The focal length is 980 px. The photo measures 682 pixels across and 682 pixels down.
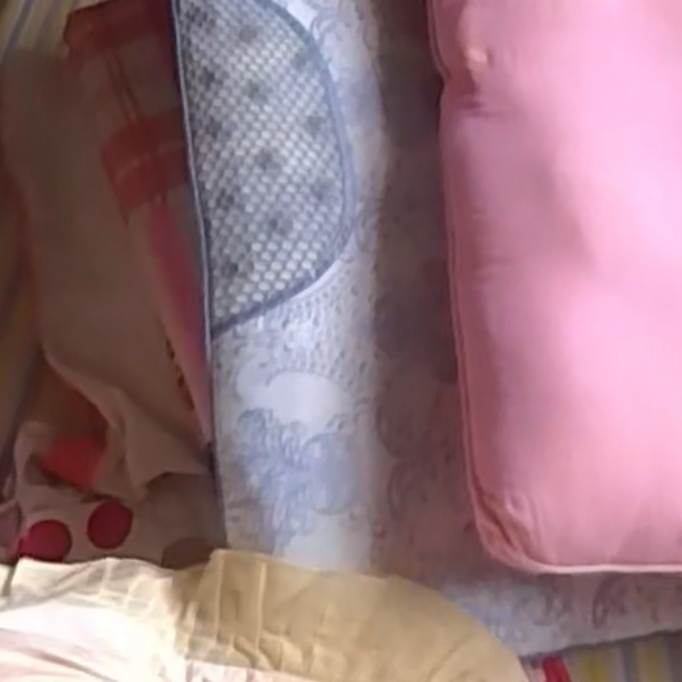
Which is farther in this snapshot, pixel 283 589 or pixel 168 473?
pixel 168 473

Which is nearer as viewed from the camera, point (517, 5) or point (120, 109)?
point (517, 5)

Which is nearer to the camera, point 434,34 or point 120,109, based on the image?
point 434,34

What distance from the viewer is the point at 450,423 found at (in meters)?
0.576

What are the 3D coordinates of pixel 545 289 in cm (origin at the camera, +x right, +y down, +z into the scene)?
(10.8, -2.8, 52.2)

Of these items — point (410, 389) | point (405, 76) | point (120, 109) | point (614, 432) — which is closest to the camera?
point (614, 432)

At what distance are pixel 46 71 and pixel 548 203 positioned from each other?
0.496m

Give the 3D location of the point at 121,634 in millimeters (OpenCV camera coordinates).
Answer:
(-104, 137, 494)

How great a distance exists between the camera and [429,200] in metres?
0.615

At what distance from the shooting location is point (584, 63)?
599 mm

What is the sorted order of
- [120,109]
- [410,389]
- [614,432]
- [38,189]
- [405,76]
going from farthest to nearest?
1. [38,189]
2. [120,109]
3. [405,76]
4. [410,389]
5. [614,432]

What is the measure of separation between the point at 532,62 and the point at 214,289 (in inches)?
9.54

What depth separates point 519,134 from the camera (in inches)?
22.65

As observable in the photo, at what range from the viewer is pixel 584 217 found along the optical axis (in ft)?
1.760

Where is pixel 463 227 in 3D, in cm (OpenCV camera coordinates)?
(7.0, -6.5, 55.8)

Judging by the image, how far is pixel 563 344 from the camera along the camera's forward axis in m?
0.509

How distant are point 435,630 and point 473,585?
3.2cm

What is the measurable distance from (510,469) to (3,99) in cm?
57.8

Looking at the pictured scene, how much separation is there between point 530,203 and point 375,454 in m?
0.164

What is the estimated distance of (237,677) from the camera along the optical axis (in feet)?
1.713

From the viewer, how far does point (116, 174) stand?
693 millimetres

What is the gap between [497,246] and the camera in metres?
0.542

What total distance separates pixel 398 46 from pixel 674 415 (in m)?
0.310
